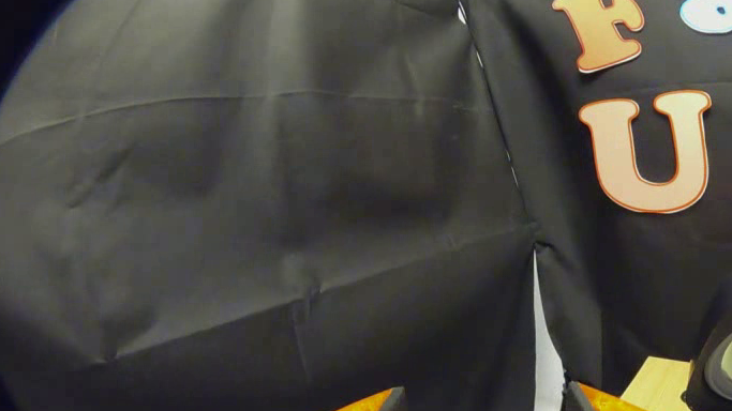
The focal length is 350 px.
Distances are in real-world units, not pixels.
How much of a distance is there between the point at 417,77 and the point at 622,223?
664 mm

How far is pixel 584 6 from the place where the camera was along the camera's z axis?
2.148 ft

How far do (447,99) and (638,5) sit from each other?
0.590m

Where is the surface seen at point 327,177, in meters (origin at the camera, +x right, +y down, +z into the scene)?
(-0.071, -0.058, 0.614)

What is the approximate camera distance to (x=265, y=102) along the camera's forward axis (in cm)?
57.8

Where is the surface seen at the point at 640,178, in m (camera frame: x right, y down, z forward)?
(0.608, -0.093, 0.594)

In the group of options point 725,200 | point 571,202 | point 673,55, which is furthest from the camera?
point 571,202

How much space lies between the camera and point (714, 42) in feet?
1.161

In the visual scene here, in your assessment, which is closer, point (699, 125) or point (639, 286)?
point (699, 125)

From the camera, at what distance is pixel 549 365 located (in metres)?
0.900

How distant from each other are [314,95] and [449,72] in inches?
18.12

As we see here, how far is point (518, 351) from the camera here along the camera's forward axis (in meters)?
0.851

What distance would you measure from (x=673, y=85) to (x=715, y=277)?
19.84 inches

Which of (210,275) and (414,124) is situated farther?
(414,124)

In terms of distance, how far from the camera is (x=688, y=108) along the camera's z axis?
1.470 feet

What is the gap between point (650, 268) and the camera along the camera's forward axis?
59.1 centimetres

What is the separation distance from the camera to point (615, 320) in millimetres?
730

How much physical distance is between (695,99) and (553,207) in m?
0.528

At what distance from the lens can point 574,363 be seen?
82.1 centimetres

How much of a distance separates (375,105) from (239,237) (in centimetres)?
40.9

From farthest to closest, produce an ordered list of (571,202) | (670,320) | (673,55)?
(571,202), (670,320), (673,55)

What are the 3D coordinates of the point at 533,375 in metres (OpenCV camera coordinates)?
(0.519, 0.641, 0.899)

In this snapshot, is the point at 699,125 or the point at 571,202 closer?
the point at 699,125
